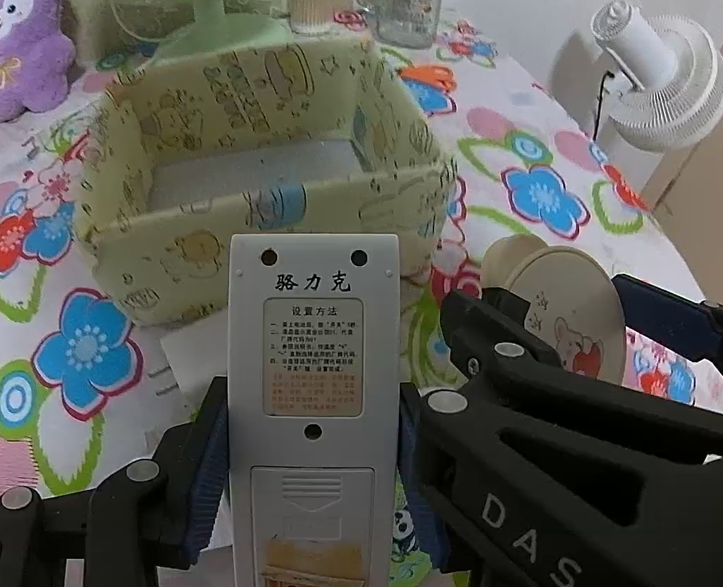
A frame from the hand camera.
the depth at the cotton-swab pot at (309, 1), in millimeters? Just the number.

431

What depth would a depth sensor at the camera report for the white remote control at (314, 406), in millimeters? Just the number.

103

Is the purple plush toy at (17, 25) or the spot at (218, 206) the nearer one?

spot at (218, 206)

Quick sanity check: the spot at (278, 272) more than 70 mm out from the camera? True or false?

true

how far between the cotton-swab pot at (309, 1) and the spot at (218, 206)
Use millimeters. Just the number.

399

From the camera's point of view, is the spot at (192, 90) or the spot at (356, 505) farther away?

spot at (192, 90)

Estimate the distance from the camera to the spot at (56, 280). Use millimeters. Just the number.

264

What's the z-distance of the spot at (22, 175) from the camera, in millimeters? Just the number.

321

